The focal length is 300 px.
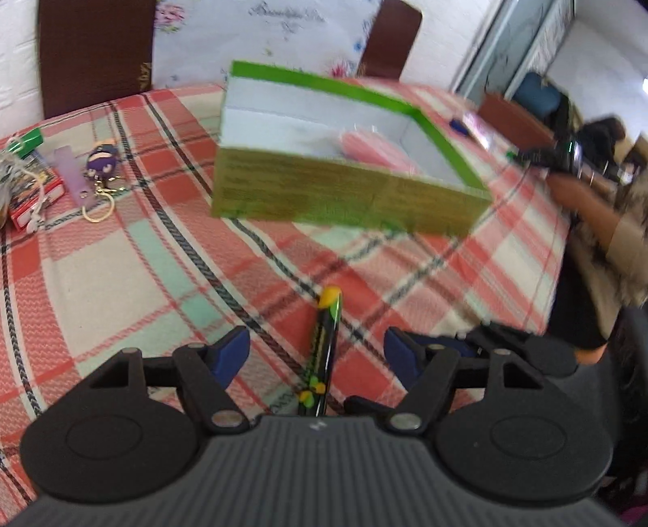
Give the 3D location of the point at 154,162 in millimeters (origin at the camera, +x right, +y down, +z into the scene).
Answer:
(-151, -93, 244)

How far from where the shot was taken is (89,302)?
15.2cm

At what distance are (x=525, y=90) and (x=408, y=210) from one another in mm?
2068

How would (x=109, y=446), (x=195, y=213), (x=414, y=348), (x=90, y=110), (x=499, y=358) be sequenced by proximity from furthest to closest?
(x=90, y=110) → (x=195, y=213) → (x=414, y=348) → (x=499, y=358) → (x=109, y=446)

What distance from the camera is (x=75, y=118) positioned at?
0.851ft

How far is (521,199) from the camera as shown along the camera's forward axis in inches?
19.02

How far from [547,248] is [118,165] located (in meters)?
0.606

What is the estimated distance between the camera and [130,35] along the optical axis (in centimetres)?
25.7

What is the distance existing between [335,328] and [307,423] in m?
0.128

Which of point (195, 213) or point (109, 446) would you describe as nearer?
point (109, 446)

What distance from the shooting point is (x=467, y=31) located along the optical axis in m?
0.773

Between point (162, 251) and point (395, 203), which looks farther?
point (395, 203)

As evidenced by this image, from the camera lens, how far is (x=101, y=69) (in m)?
0.264

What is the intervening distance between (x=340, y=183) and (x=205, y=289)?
0.405 ft

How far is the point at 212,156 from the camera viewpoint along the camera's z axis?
27.4 centimetres

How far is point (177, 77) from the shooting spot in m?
0.364

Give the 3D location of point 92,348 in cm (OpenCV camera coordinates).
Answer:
(-13.2, 5.1, 13.7)

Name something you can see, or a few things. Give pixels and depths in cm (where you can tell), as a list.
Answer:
- green box (348,199): 23.9 cm
- checked tablecloth (122,260): 17.8 cm
- red packet (33,199)
- lilac strip (73,172): 19.7 cm
- black pen (324,349): 17.5 cm
